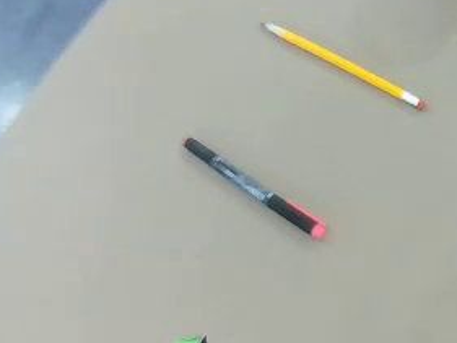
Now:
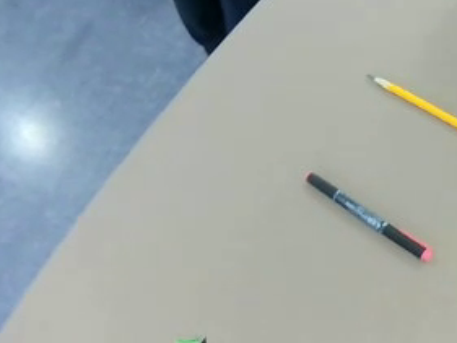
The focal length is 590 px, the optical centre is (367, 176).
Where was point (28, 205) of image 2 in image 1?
out of view
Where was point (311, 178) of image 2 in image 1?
[189, 143]
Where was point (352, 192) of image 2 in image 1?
[233, 159]
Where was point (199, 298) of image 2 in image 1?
[70, 283]
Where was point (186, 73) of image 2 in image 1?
hidden
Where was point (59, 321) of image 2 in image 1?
out of view
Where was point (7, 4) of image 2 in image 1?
out of view
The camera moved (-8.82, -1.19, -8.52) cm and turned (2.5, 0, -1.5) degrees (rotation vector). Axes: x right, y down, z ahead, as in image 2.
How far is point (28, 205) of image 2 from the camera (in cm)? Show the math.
In image 1: out of view, so can't triangulate
Depth: about 155.2 cm
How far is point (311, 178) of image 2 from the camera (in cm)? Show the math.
In image 1: (189, 143)
Lens distortion: too large to triangulate
Depth: about 53.8 cm
